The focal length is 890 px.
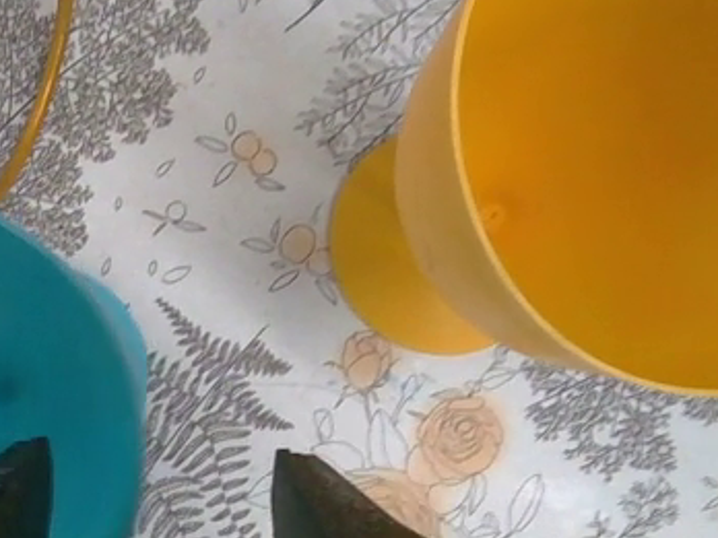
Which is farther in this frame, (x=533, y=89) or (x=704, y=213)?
(x=533, y=89)

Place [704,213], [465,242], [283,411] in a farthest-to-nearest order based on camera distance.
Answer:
1. [283,411]
2. [704,213]
3. [465,242]

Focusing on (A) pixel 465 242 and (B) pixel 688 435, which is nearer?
(A) pixel 465 242

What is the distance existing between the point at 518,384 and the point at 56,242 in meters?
0.16

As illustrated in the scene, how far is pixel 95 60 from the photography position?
29.4 centimetres

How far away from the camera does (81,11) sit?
11.61 inches

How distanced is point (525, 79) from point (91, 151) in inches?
5.69

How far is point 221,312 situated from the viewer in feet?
0.96

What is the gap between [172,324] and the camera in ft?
0.95

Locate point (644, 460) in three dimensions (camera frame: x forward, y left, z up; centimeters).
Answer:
(30.8, -9.1, -6.3)

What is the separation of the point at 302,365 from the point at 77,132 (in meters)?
0.11

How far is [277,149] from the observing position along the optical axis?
0.985 ft

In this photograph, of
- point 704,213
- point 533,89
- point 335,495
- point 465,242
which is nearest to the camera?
point 335,495

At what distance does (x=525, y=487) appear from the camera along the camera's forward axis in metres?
0.30

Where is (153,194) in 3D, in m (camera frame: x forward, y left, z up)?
(0.293, 0.068, 0.025)

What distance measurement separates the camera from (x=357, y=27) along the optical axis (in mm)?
308

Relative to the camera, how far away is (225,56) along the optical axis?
30.1cm

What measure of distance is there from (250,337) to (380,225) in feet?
0.18

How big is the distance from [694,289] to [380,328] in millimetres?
125

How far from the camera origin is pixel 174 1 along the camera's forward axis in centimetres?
30.0

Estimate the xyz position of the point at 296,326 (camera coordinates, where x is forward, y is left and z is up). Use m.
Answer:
(0.295, 0.021, -0.019)

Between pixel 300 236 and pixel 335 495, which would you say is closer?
pixel 335 495

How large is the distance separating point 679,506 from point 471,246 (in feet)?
0.68
